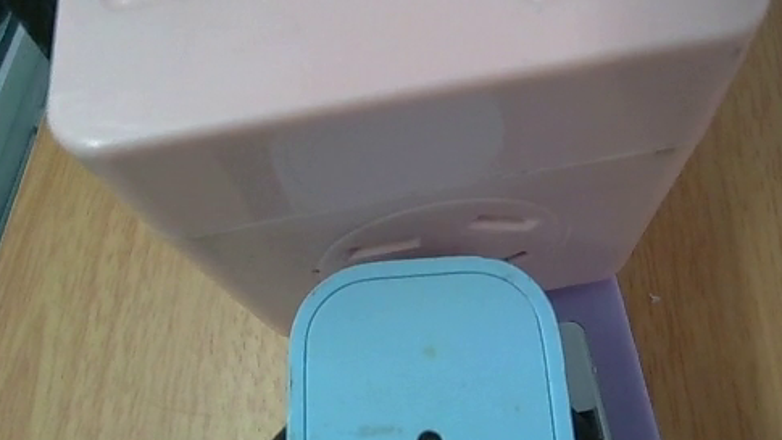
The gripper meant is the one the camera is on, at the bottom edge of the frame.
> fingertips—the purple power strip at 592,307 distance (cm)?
Roughly 3.3 cm.
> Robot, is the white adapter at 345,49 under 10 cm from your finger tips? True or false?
True.
